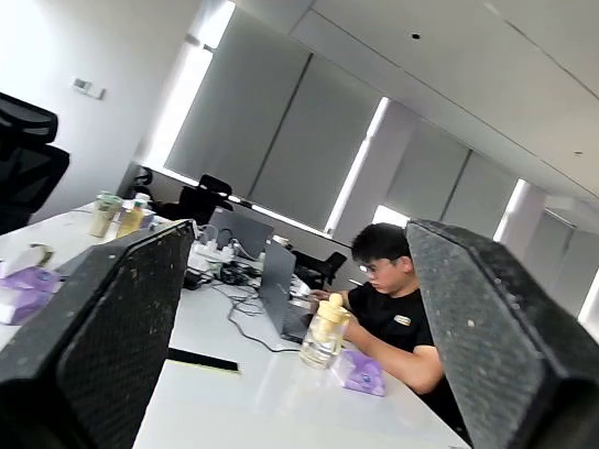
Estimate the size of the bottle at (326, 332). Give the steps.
Actual span ≈ 18.8 cm
Edges: (313, 367), (341, 295)
Apparent span = √((341 - 313)² + (367 - 295)²) = 77 px
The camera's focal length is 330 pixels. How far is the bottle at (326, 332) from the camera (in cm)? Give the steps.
Distance from the camera = focal length × actual span / apparent span = 330 × 18.8 / 77 = 80.6 cm
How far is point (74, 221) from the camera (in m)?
1.167
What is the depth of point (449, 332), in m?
0.075
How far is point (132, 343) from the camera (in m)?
0.068
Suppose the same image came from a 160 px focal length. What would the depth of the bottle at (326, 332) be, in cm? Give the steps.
Distance from the camera = focal length × actual span / apparent span = 160 × 18.8 / 77 = 39.1 cm
